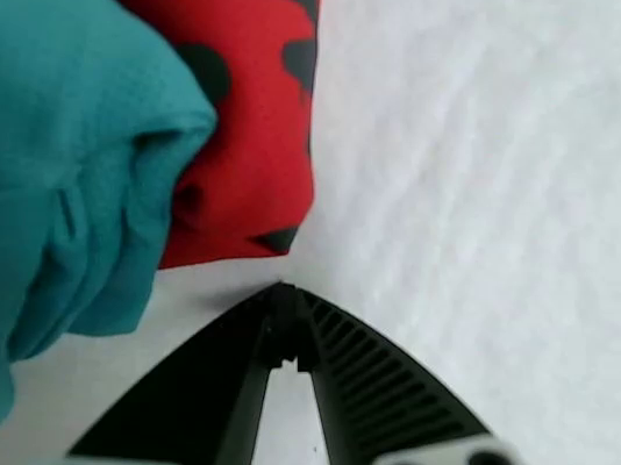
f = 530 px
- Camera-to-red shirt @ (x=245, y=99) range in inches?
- 3.1 in
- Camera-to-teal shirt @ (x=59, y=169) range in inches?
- 2.7 in
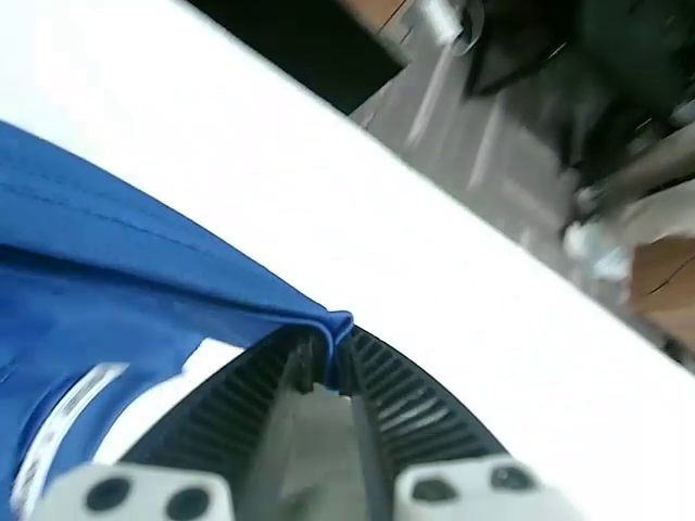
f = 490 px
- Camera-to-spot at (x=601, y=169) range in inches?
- 73.1 in
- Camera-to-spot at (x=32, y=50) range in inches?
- 10.7 in
